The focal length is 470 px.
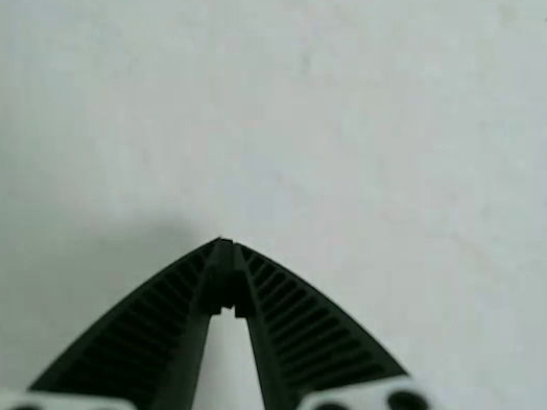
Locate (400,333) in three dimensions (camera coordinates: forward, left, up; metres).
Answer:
(0.164, -0.043, -0.043)

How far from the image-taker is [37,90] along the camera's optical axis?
15.9 centimetres

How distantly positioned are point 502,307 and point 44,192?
16.3 centimetres

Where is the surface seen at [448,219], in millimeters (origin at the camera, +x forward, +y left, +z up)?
(170, -62, -5)

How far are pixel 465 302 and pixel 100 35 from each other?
158 mm

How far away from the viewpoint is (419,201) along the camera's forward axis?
17.0 centimetres

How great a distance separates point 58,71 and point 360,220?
0.385 ft

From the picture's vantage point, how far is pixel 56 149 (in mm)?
157

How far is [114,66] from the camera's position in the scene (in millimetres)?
163

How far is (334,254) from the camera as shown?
164 millimetres

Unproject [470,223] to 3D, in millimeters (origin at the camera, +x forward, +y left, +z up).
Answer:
(172, -70, -7)

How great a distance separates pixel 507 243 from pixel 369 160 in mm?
57

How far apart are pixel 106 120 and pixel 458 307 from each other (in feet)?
0.452

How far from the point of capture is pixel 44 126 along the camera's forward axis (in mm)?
159

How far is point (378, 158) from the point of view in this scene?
171 mm

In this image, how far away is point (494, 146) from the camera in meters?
0.175

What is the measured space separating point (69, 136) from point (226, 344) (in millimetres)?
88

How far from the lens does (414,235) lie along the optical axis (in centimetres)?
16.8
